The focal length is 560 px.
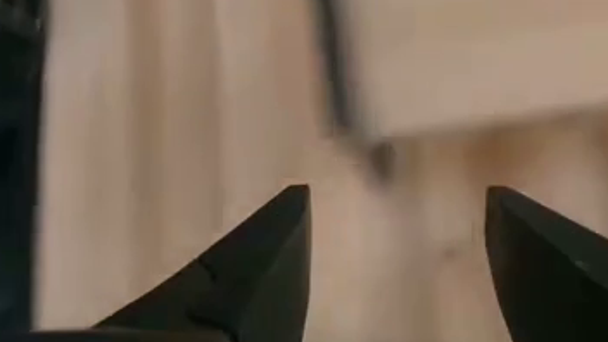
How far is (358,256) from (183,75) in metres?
0.18

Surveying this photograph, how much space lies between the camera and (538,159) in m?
0.35

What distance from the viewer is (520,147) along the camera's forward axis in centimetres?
35.4

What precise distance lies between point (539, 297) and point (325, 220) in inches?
11.62

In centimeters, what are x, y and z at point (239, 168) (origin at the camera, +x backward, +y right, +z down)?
(-39.7, -4.4, -0.3)

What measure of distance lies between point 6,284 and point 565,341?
43.2cm

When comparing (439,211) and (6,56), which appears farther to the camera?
(6,56)

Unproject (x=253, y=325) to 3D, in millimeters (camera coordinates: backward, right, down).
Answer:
(-67, -6, 17)

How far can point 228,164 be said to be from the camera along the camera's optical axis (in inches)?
15.72

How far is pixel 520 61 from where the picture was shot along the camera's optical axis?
21.8 cm

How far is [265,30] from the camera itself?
0.41m

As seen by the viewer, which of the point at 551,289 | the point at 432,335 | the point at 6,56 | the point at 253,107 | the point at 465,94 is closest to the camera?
the point at 551,289

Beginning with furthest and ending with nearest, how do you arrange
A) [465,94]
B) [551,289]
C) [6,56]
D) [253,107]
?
[6,56] > [253,107] > [465,94] > [551,289]

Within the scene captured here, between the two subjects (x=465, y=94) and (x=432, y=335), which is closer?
(x=465, y=94)

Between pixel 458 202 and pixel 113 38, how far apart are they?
0.28m

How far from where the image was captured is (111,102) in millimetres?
428

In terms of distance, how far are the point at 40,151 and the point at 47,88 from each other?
0.05m

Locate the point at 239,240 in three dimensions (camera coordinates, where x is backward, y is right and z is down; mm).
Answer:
(-84, -9, 10)

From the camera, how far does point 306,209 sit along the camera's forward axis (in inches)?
3.82

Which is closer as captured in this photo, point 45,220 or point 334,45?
point 334,45

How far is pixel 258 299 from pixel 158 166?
35.7cm

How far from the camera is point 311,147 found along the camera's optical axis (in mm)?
387

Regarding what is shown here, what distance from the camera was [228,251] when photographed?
0.262ft
